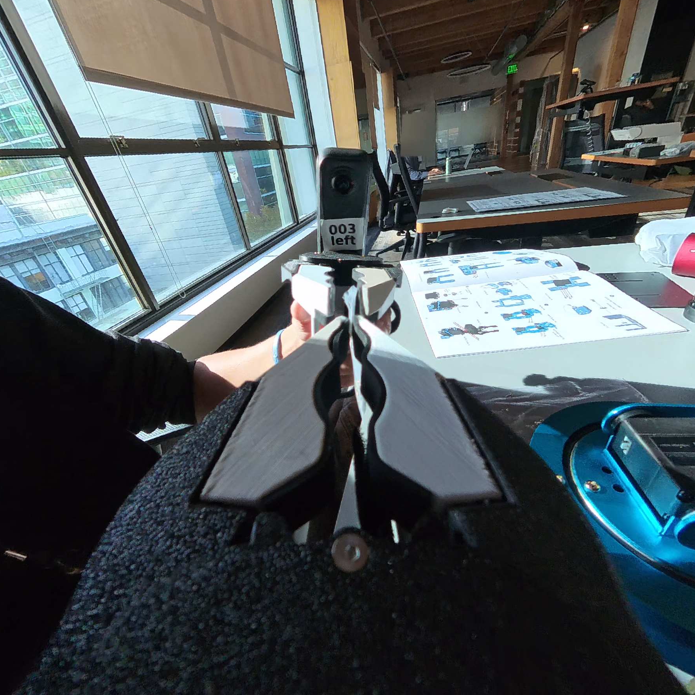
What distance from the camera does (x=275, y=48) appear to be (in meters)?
2.846

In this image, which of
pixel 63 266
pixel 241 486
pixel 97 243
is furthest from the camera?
pixel 97 243

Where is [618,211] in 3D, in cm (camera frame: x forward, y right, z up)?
(91.7, 79.9, 40.1)

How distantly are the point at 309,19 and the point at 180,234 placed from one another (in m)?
3.587

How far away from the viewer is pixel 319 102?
13.681 feet

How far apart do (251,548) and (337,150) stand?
265mm

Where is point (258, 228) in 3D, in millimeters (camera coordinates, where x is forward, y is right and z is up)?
(3113, -868, 1153)

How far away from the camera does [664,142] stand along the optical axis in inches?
89.27

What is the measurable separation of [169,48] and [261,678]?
2.544 meters

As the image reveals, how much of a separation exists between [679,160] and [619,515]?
2.846 meters

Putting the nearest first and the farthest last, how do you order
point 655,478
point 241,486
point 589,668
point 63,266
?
point 589,668 < point 241,486 < point 655,478 < point 63,266

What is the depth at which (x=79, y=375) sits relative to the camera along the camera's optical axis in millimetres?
318

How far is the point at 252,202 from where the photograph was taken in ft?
9.856

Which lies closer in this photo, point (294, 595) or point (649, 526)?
point (294, 595)

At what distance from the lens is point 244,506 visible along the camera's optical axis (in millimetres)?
63

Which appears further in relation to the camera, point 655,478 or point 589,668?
point 655,478

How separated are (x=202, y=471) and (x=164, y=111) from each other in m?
2.682

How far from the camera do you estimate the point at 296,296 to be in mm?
201

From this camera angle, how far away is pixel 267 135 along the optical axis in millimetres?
3264

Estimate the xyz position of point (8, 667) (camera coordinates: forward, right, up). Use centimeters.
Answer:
(20.9, -22.2, -21.1)

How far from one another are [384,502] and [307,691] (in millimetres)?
40

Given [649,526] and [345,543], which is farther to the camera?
[649,526]

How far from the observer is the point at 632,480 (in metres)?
0.140
